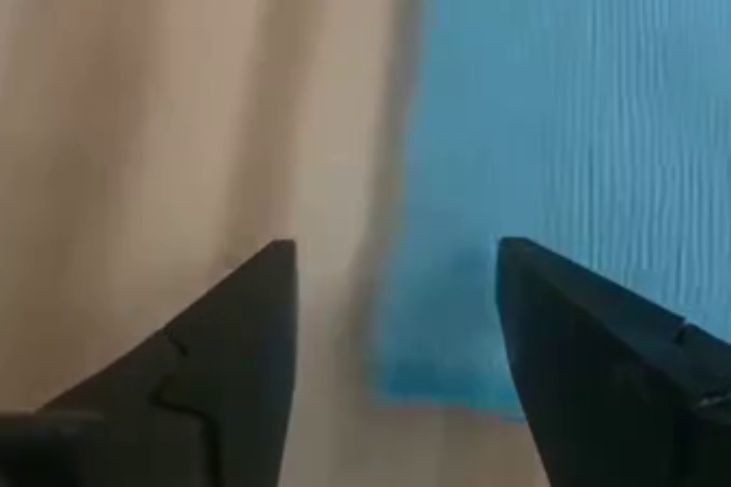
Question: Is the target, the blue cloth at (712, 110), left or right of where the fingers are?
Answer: right

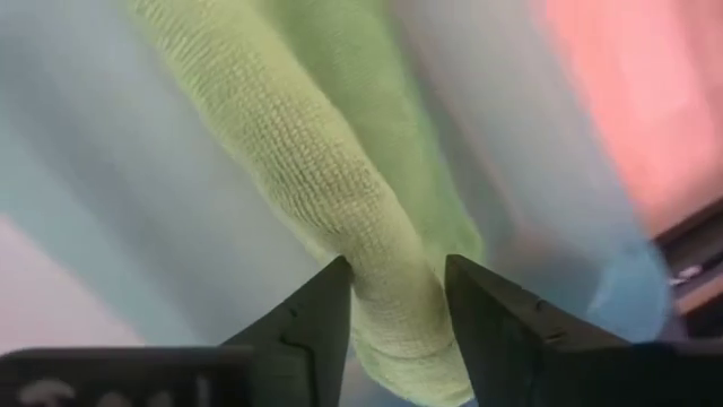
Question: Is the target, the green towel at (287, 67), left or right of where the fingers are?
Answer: left

